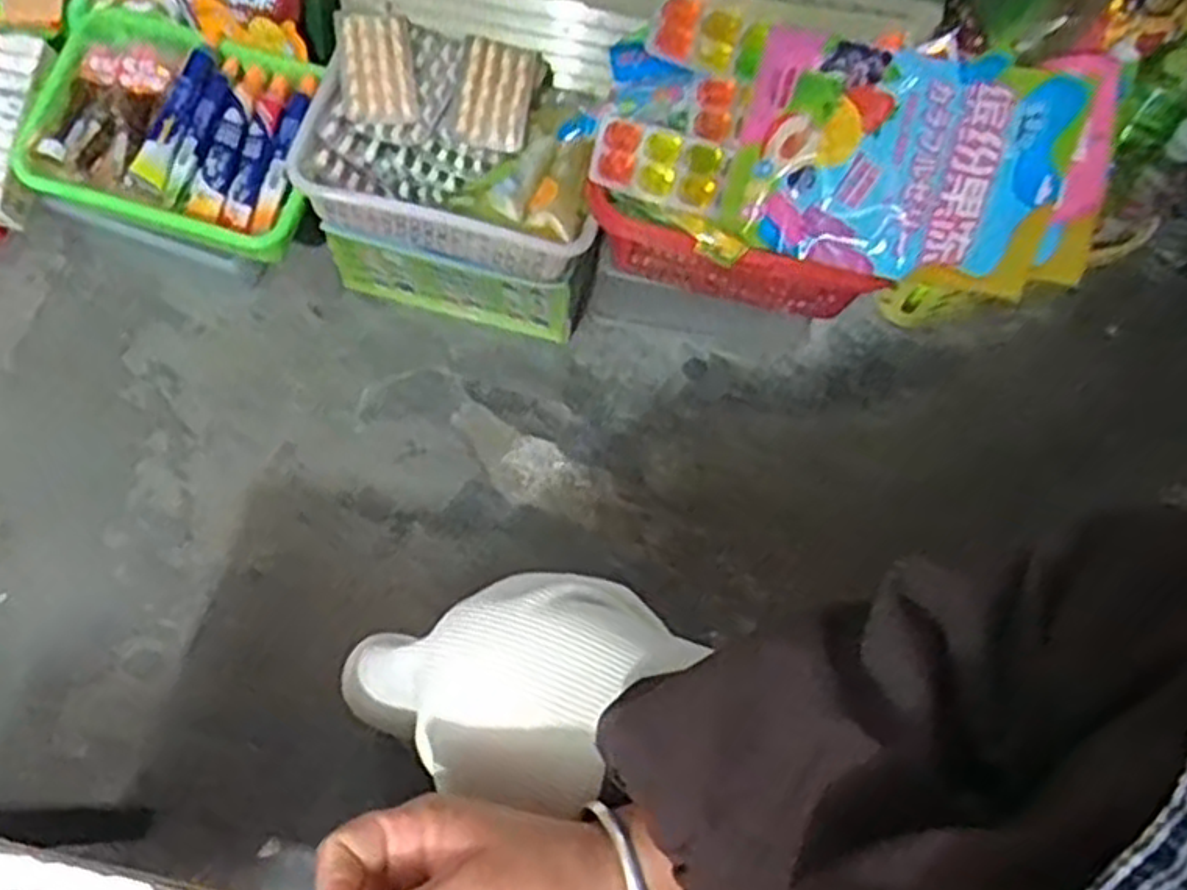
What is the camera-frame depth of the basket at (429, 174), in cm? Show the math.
Opposite edges: (292, 145), (596, 229)
Real span across the view ≈ 28.5 cm
Apparent span = √((596 − 292)² + (229 − 145)²) = 315 px
Focal length ≈ 990 px
Distance from the camera = focal length × real span / apparent span = 990 × 28.5 / 315 = 89.6 cm
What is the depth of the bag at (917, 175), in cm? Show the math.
Opposite edges: (753, 173), (1108, 173)
Real span across the view ≈ 27.8 cm
Apparent span = 1108 − 753 = 355 px
Distance from the camera = focal length × real span / apparent span = 990 × 27.8 / 355 = 77.5 cm
